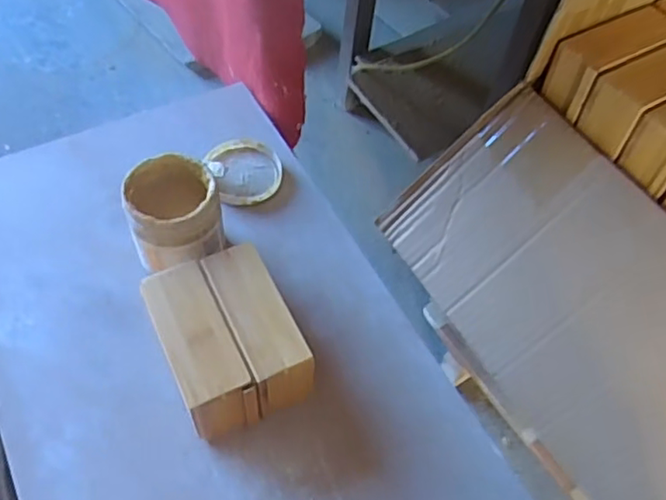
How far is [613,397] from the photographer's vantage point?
537 mm

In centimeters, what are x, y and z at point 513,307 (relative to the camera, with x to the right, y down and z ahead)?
(16.9, 5.3, 58.5)

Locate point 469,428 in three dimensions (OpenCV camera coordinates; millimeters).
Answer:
(120, 157, 551)

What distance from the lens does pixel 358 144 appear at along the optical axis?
1258mm

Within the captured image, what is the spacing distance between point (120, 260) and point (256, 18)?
0.285m

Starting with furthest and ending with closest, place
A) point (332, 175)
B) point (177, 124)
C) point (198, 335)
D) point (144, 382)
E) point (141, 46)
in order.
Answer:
1. point (141, 46)
2. point (332, 175)
3. point (177, 124)
4. point (144, 382)
5. point (198, 335)

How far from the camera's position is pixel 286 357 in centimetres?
48.8

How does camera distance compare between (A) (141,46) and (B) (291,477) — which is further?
(A) (141,46)

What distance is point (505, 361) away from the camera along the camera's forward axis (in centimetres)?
58.7

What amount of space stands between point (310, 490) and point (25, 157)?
0.469m

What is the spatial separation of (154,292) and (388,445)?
234 mm

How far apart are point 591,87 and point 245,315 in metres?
0.361

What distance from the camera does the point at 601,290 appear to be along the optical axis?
0.544 meters

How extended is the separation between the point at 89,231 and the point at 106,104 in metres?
0.759

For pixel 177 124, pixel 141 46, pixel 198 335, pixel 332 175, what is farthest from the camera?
pixel 141 46

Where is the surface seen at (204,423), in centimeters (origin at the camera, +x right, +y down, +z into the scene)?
(-9.7, 13.1, 47.4)

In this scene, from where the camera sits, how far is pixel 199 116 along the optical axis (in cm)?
73.6

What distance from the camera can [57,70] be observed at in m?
1.349

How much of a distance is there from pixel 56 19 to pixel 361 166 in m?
0.819

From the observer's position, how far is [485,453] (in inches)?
21.11

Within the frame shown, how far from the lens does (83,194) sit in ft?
2.164

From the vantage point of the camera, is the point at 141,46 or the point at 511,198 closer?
the point at 511,198

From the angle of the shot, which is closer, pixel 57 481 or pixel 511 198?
pixel 57 481
